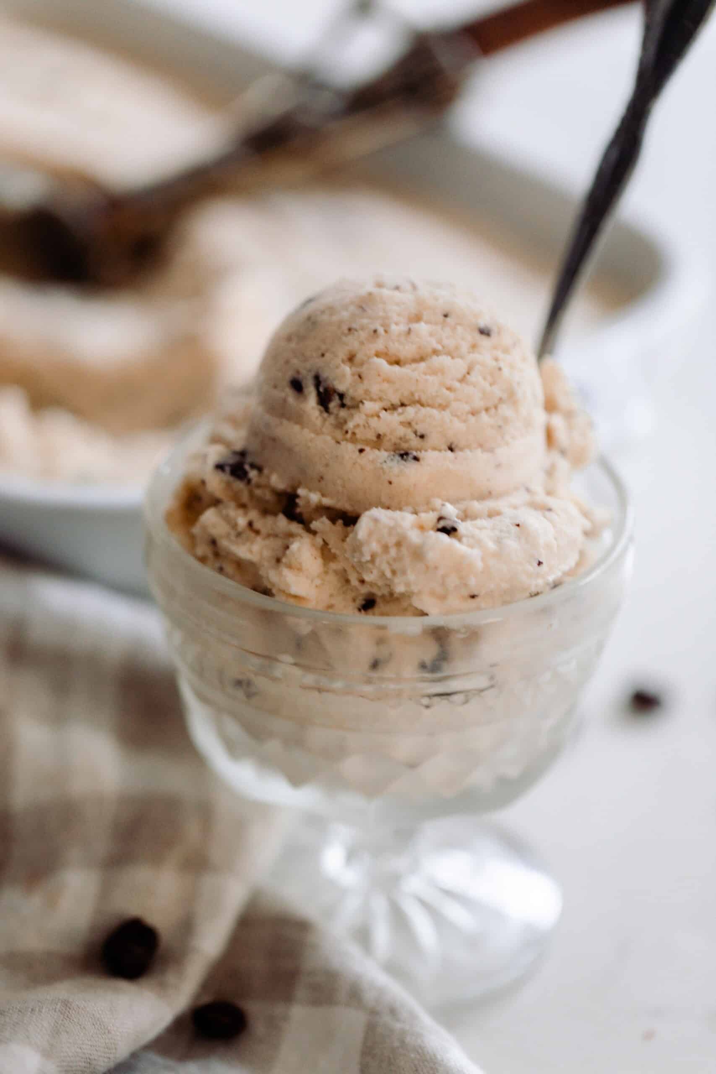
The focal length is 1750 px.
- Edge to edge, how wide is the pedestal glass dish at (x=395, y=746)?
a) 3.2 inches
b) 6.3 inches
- a
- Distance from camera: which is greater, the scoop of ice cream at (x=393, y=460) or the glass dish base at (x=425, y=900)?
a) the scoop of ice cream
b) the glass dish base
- b
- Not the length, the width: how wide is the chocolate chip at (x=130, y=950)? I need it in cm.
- 0.9 centimetres
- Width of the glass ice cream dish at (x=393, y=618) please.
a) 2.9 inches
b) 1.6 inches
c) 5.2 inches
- a
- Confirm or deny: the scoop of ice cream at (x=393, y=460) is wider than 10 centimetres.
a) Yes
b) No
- b
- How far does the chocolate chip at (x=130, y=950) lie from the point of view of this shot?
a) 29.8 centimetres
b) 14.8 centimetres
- a
